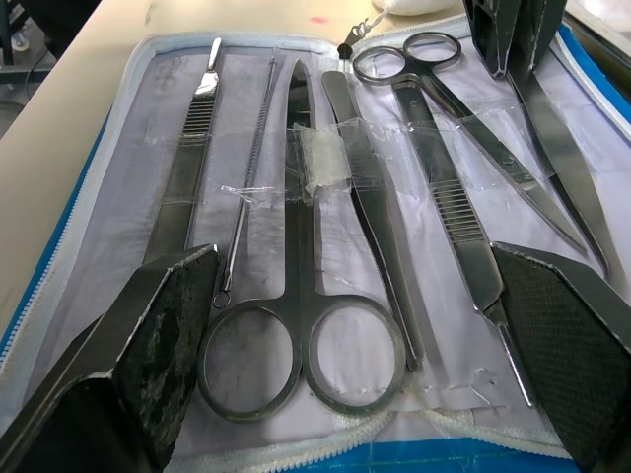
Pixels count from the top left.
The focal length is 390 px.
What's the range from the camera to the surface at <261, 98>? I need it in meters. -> 0.146 meters.
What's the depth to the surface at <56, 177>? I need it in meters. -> 0.124 meters.
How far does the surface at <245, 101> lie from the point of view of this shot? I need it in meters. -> 0.145 meters.
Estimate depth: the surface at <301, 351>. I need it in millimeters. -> 87 millimeters.
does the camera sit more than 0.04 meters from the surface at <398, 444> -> Yes.
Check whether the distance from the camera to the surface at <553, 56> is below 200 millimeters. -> Yes.
